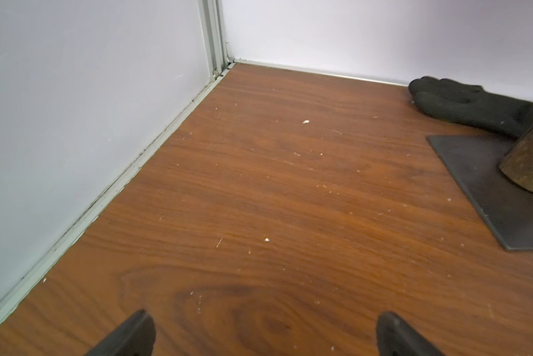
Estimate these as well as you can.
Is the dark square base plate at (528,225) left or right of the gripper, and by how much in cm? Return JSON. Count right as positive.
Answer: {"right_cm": 24.0}
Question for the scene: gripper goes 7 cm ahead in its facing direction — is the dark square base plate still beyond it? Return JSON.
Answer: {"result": true}
